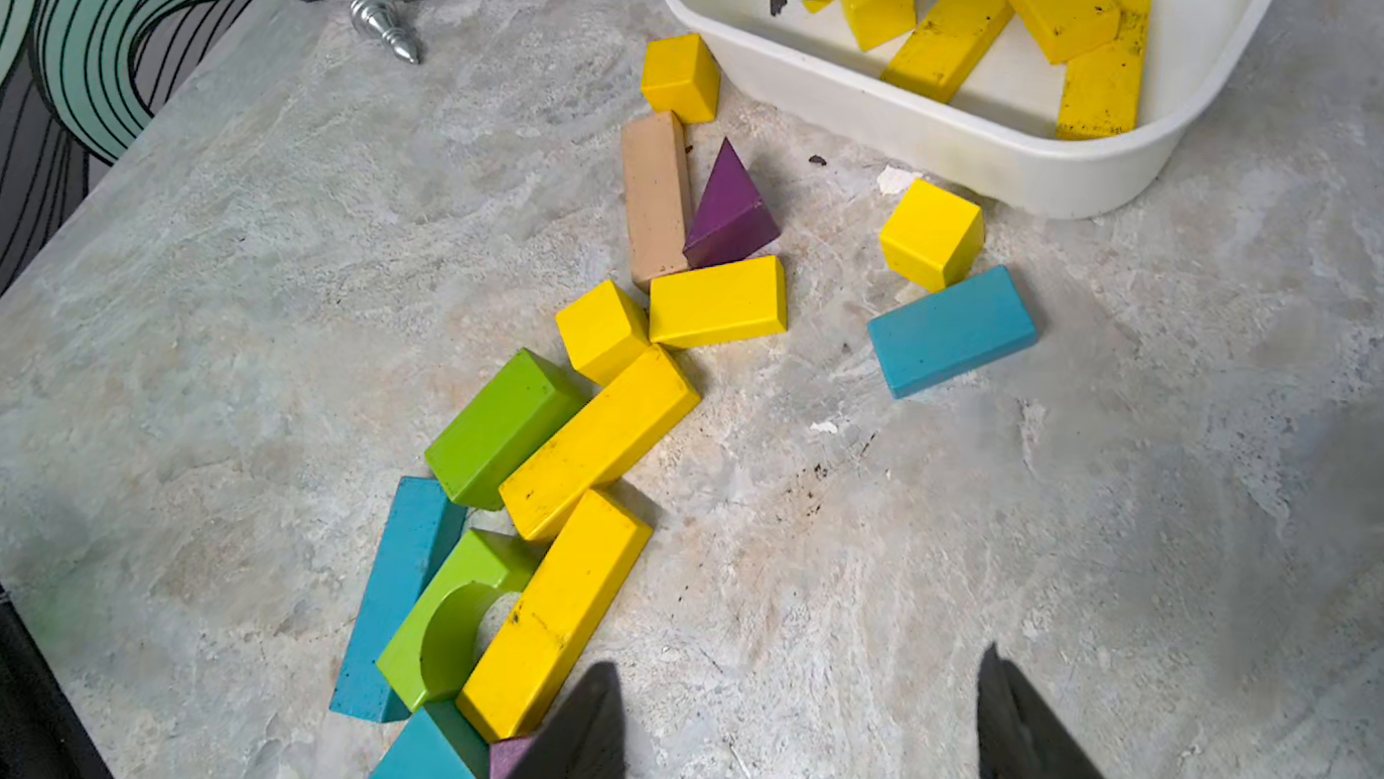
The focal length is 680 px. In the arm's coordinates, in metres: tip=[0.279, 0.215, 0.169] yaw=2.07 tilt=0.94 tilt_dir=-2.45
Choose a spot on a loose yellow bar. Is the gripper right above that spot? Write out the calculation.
Loose yellow bar: at (558, 615)
Going straight down, the gripper lands at: (906, 679)
Error right in the picture ≈ -0.131 m
Error up in the picture ≈ 0.020 m
Picture right, in the arm's axes = (cos(yaw), sin(yaw)) = (cos(2.07), sin(2.07)) = (-0.479, 0.878)
Picture up, in the arm's axes = (-sin(yaw), cos(yaw)) = (-0.878, -0.479)
Move = error right × picture right + error up × picture up = -0.131 × (-0.479, 0.878) + 0.020 × (-0.878, -0.479) = (0.045, -0.125) m
Goal = tip + move = (0.279, 0.215) + (0.045, -0.125) = (0.324, 0.090) m
Length of the move = √(0.045² + (-0.125)²) = 0.133 m
Lined up (within 0.02 m)? 0.133 ≥ 0.02, so no
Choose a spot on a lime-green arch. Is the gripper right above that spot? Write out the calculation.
Lime-green arch: at (447, 634)
Going straight down, the gripper lands at: (906, 679)
Error right in the picture ≈ -0.179 m
Error up in the picture ≈ 0.014 m
Picture right, in the arm's axes = (cos(yaw), sin(yaw)) = (cos(2.07), sin(2.07)) = (-0.479, 0.878)
Picture up, in the arm's axes = (-sin(yaw), cos(yaw)) = (-0.878, -0.479)
Move = error right × picture right + error up × picture up = -0.179 × (-0.479, 0.878) + 0.014 × (-0.878, -0.479) = (0.073, -0.164) m
Goal = tip + move = (0.279, 0.215) + (0.073, -0.164) = (0.352, 0.051) m
Length of the move = √(0.073² + (-0.164)²) = 0.180 m
Lined up (within 0.02 m)? 0.180 ≥ 0.02, so no
